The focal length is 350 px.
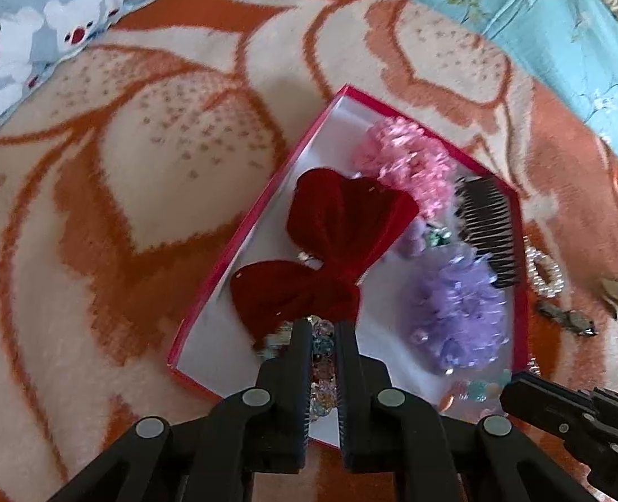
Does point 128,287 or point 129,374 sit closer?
point 129,374

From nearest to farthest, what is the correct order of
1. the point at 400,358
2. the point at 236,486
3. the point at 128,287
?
the point at 236,486 → the point at 128,287 → the point at 400,358

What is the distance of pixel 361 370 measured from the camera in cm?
9.3

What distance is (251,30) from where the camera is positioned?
0.346 metres

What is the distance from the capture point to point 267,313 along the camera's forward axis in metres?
0.181

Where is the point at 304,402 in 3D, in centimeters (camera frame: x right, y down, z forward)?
(-0.1, 3.8, 8.2)

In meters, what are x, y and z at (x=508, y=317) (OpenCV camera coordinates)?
(0.158, 0.054, 0.240)

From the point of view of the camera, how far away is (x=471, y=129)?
39.2cm

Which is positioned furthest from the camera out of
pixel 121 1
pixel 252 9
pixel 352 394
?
pixel 252 9

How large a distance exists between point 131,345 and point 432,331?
0.172 metres

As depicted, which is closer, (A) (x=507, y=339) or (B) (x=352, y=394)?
(B) (x=352, y=394)

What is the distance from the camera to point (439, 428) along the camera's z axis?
66 millimetres

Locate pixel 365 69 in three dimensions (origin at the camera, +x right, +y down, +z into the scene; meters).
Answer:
(0.066, -0.218, 0.371)

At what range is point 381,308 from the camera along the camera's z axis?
219 mm

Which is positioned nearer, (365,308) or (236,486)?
(236,486)

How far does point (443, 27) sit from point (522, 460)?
0.557 metres

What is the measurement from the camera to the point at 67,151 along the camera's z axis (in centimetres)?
19.9

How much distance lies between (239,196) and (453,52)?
427 millimetres

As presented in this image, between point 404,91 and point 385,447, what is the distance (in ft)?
1.310

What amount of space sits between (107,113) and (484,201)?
334 mm

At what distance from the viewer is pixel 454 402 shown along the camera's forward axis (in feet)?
0.648

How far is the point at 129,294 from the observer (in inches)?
6.61

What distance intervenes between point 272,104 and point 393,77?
0.589 feet
